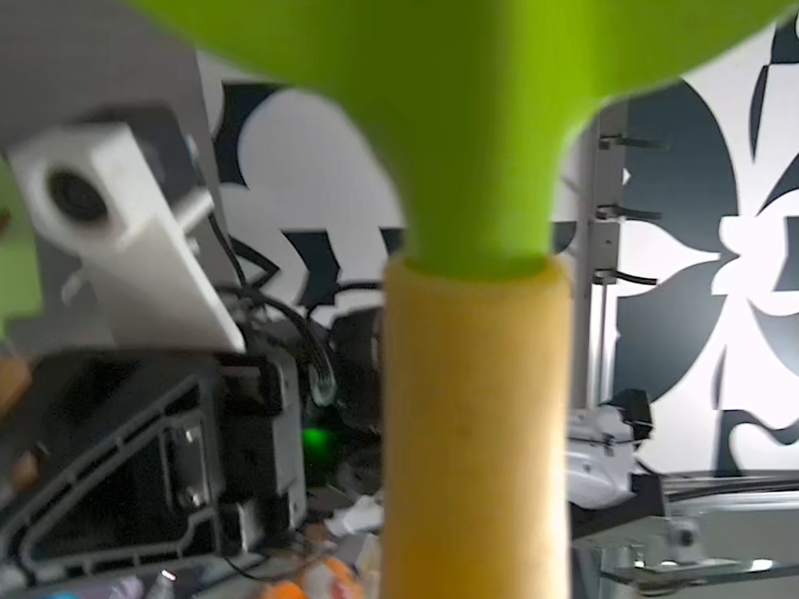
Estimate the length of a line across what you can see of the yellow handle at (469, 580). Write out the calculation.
True size ≈ 2.0 cm
Edges: (382, 578), (568, 583)
Size in the image = √((568 - 382)² + (583 - 578)²) = 186 px
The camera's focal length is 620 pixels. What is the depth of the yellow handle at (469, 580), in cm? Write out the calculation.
Depth = focal length × true size / size in the image = 620 × 2.0 / 186 = 6.7 cm
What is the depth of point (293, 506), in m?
0.220
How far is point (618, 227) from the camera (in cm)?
73.9
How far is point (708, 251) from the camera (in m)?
0.756
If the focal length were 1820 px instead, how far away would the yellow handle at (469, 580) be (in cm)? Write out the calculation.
Depth = focal length × true size / size in the image = 1820 × 2.0 / 186 = 19.6 cm
